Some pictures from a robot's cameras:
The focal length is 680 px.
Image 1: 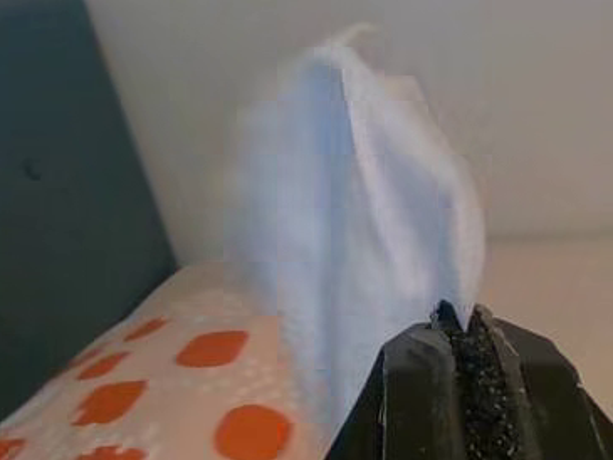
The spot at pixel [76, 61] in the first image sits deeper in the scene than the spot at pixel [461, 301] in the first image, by 90 cm.
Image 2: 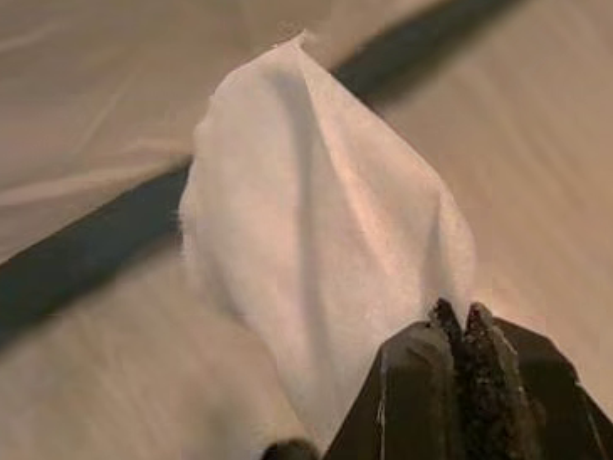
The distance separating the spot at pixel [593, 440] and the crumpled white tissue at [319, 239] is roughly 6 cm.
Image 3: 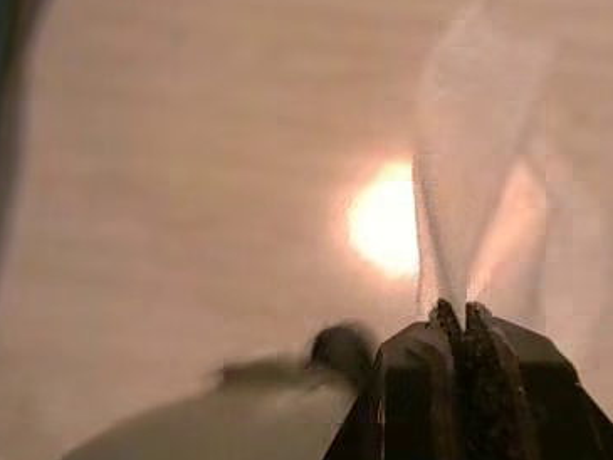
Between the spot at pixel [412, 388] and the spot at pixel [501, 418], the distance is 1 cm.
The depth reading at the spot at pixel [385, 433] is 7 cm.
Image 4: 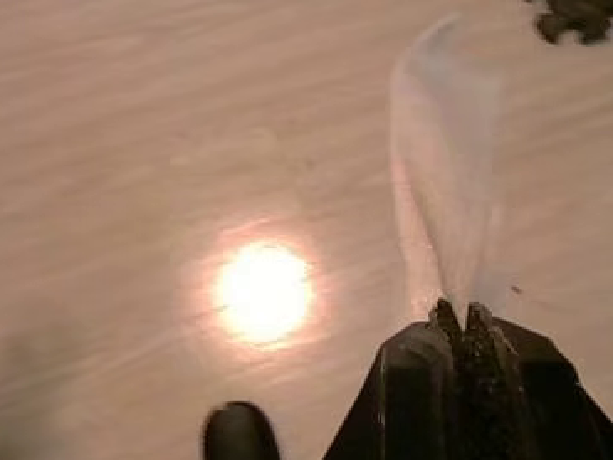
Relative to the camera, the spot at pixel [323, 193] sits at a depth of 72 cm.
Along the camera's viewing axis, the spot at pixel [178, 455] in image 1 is 48 cm out.
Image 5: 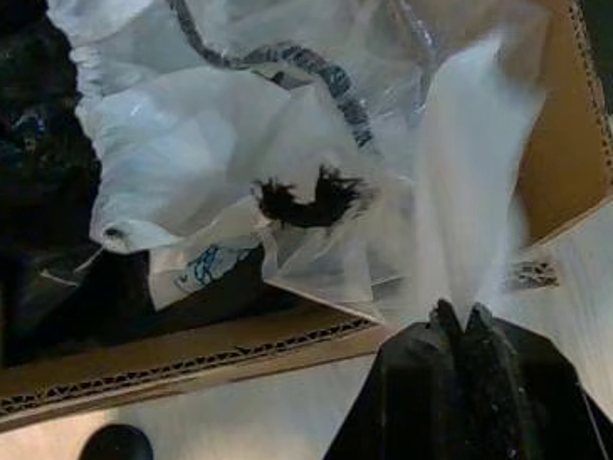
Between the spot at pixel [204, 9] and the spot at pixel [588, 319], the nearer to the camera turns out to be the spot at pixel [204, 9].
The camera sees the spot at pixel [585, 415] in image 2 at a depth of 7 cm.
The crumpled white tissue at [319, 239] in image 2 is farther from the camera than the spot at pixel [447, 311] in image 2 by 2 cm.
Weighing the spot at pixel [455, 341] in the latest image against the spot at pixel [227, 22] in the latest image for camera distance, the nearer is the spot at pixel [455, 341] in the latest image.
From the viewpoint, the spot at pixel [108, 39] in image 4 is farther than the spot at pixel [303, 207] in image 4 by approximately 15 cm.
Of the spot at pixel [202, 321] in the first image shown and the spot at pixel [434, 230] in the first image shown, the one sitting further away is the spot at pixel [202, 321] in the first image shown.
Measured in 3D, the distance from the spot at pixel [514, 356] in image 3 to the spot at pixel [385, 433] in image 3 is 2 cm.
